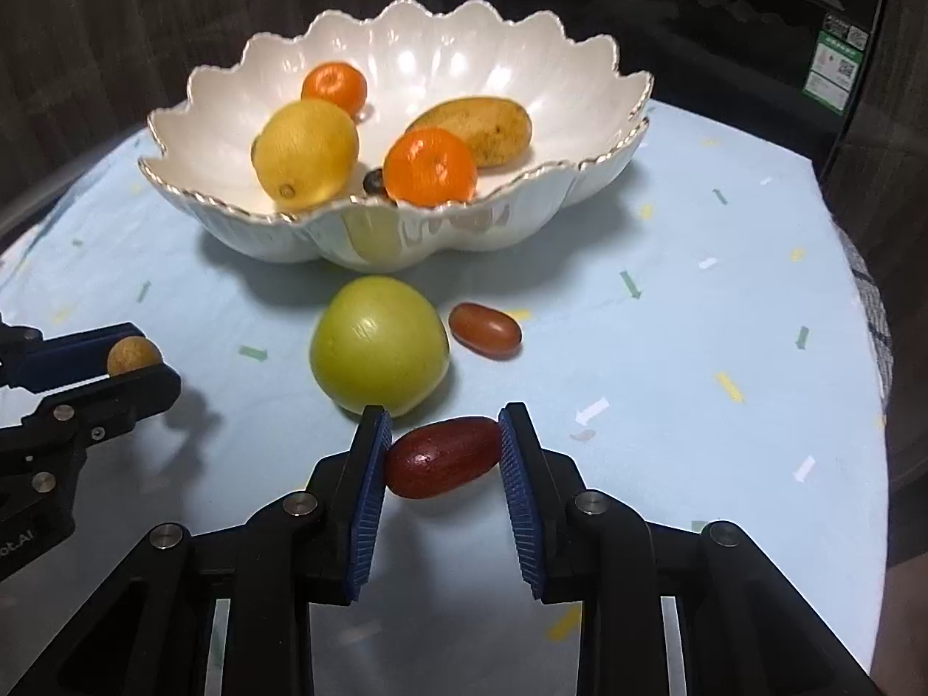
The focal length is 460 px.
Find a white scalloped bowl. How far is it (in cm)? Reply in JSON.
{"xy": [418, 60], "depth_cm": 32.2}
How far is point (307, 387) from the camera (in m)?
0.17
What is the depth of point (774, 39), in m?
0.28
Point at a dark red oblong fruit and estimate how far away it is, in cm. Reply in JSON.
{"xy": [438, 457], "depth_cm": 10.5}
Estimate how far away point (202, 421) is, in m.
0.16
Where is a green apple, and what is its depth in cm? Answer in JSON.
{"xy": [381, 344], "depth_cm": 13.6}
